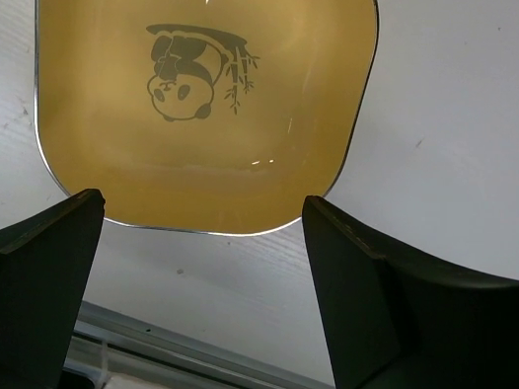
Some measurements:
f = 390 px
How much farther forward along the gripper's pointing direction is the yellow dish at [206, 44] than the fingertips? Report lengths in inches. 3.3 inches forward.
